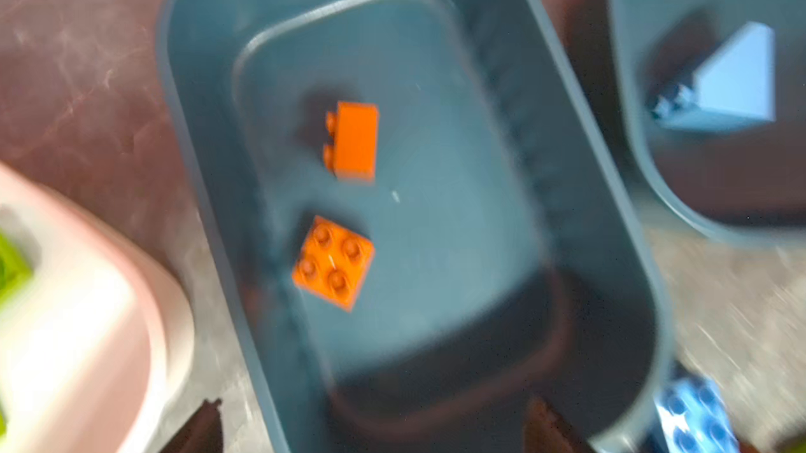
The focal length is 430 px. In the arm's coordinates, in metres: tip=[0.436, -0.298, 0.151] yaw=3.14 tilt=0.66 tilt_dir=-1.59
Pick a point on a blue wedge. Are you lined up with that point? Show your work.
Blue wedge: at (726, 84)
Spot straight below the gripper: (367, 335)
Offset right in the image ≈ 0.184 m
Offset up in the image ≈ 0.116 m
Image right, in the arm's axes = (cos(yaw), sin(yaw)) = (cos(3.14), sin(3.14)) = (-1.000, 0.002)
Image up, in the arm's axes = (-sin(yaw), cos(yaw)) = (-0.002, -1.000)
Move = offset right · image right + offset up · image up = 0.184 · (-1.000, 0.002) + 0.116 · (-0.002, -1.000) = (-0.184, -0.116) m
Target = tip + move = (0.436, -0.298) + (-0.184, -0.116) = (0.252, -0.414) m
Length of the move = √((-0.184)² + (-0.116)²) = 0.218 m
Lined up (within 0.02 m)? 0.218 ≥ 0.02, so no
